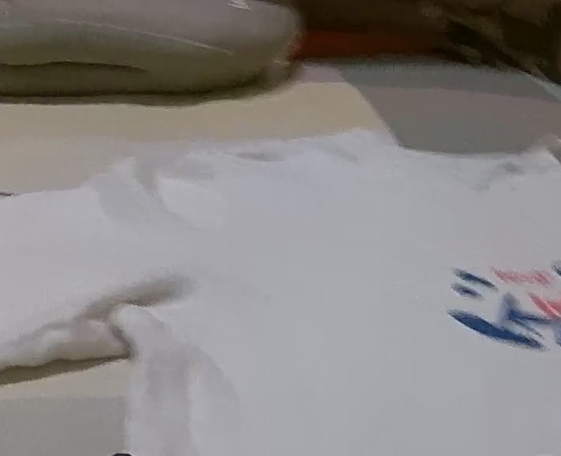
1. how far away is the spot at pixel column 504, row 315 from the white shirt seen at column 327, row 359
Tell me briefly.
It's about 85 mm.
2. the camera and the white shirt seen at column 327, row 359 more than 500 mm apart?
no
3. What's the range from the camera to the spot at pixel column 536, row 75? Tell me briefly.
655 mm or so.
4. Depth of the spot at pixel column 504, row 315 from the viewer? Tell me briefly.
238 mm or so.
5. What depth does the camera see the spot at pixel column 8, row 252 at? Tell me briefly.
254 mm.
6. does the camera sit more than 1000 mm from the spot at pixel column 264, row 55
no
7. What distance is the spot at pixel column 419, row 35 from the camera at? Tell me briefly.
Its depth is about 691 mm.
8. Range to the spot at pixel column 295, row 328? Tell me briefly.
223 mm from the camera.
